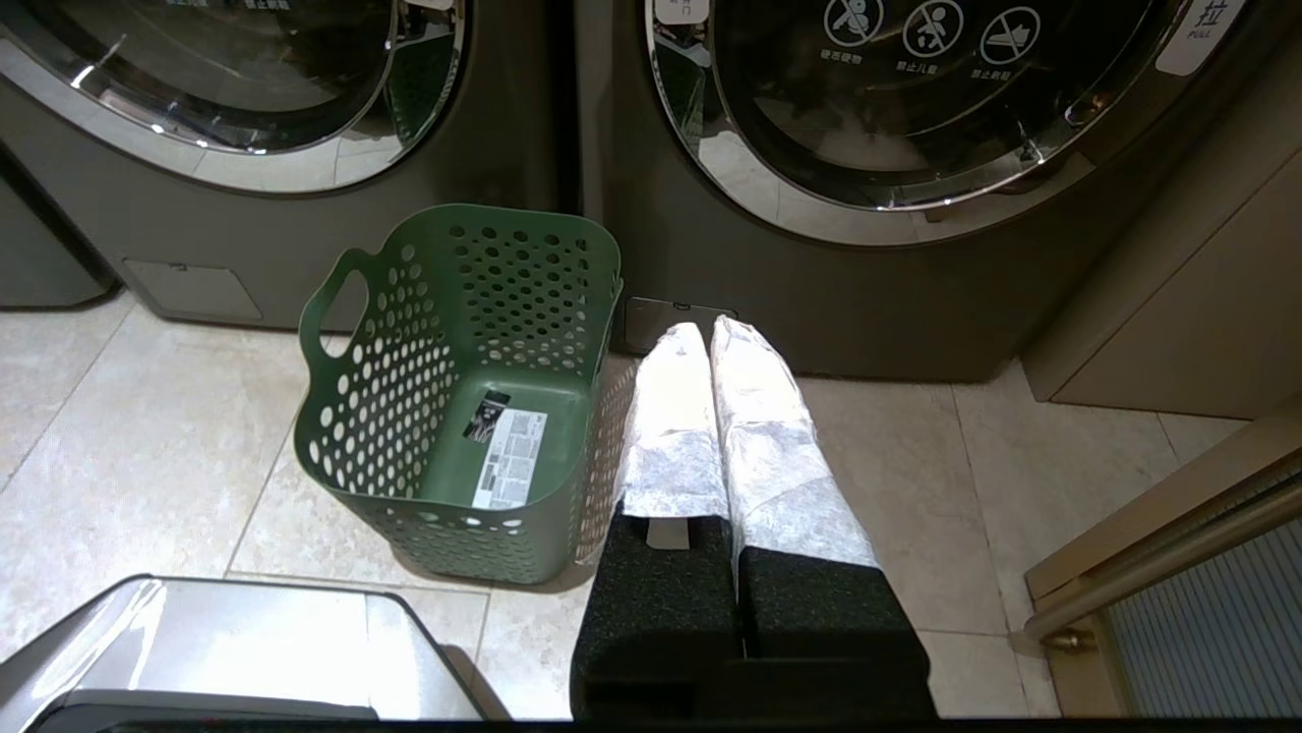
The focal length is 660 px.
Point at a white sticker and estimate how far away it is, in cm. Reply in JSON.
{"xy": [517, 434], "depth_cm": 95.5}
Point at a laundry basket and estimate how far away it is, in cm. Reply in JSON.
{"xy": [445, 429], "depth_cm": 94.0}
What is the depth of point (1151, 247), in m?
0.82
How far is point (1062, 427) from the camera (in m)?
1.03
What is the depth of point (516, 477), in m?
0.91
